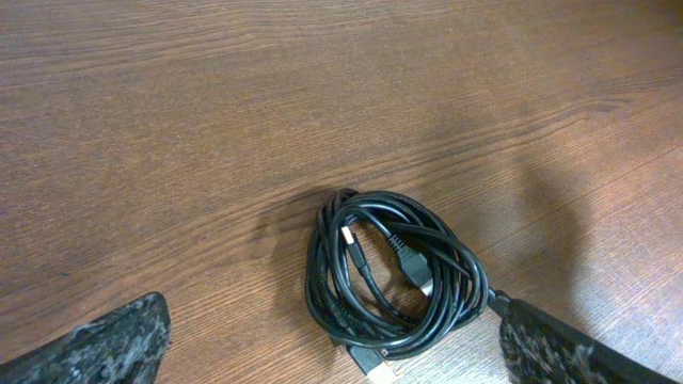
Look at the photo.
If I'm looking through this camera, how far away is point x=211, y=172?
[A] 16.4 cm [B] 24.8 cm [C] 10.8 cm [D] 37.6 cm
B
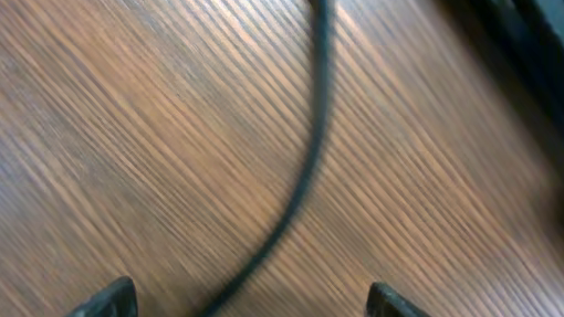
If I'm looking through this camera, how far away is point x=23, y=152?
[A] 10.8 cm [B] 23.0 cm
A
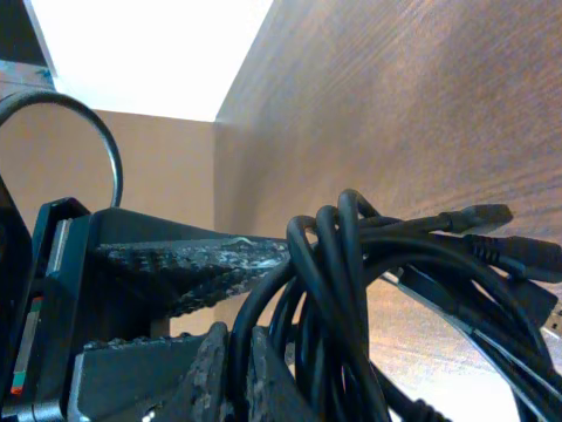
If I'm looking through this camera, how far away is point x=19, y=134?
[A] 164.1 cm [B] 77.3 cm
B
